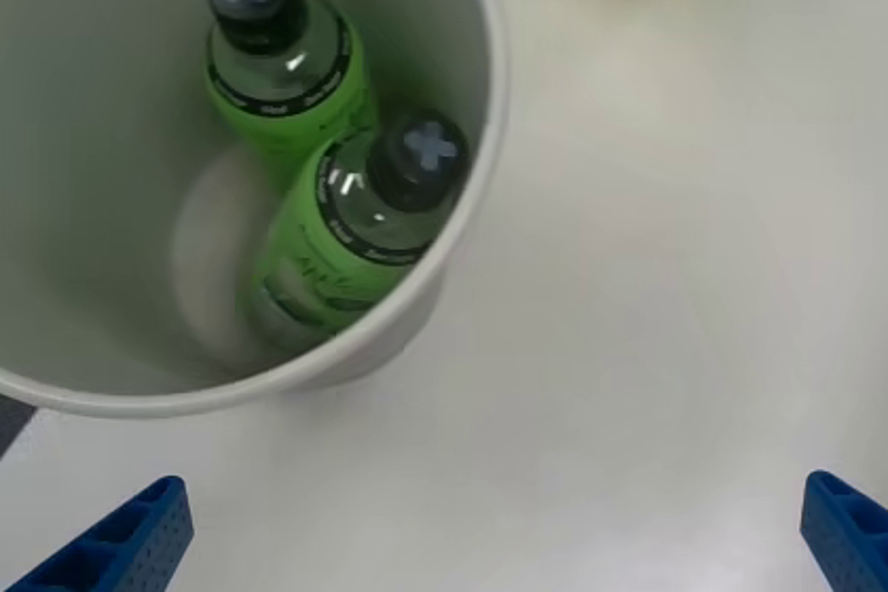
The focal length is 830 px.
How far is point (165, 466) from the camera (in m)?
0.442
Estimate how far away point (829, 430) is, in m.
0.458
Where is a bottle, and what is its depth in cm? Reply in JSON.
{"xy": [282, 68], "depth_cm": 29.9}
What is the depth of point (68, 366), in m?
0.263
